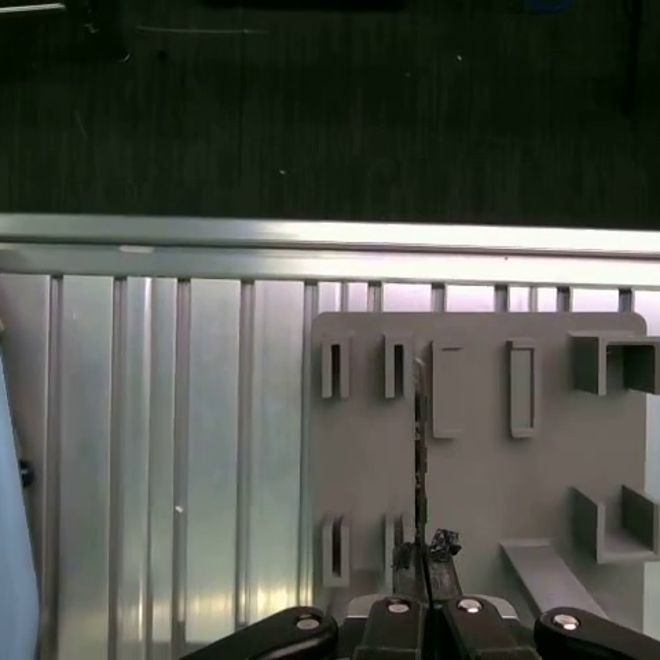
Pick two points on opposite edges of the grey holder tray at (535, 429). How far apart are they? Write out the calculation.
Actual size ≈ 20.8 cm
Opposite edges: (311, 469), (644, 469)
Size in the image = 644 − 311 = 333 px
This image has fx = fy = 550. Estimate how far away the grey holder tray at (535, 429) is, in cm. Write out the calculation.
Distance from the camera = focal length × actual size / size in the image = 550 × 20.8 / 333 = 34.4 cm
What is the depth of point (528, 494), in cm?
33.7
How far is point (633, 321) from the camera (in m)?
0.340
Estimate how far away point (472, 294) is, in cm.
34.2
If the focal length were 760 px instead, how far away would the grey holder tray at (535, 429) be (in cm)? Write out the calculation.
Distance from the camera = focal length × actual size / size in the image = 760 × 20.8 / 333 = 47.5 cm
